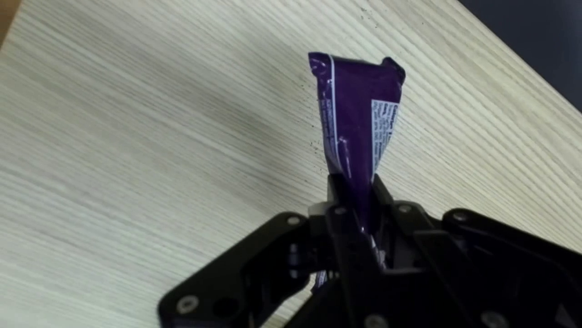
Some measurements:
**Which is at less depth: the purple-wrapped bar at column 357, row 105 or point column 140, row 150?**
The purple-wrapped bar at column 357, row 105

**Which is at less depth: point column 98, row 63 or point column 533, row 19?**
Point column 98, row 63

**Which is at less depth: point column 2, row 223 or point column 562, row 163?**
Point column 2, row 223

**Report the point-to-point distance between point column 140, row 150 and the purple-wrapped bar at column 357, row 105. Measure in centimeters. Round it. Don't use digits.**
Eighteen centimetres

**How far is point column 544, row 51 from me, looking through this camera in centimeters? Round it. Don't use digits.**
Twenty-seven centimetres

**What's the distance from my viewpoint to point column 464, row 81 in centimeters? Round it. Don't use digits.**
Twenty-seven centimetres

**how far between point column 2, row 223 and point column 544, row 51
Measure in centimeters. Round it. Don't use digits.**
Forty-five centimetres

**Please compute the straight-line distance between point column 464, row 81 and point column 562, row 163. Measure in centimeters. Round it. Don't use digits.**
Fourteen centimetres

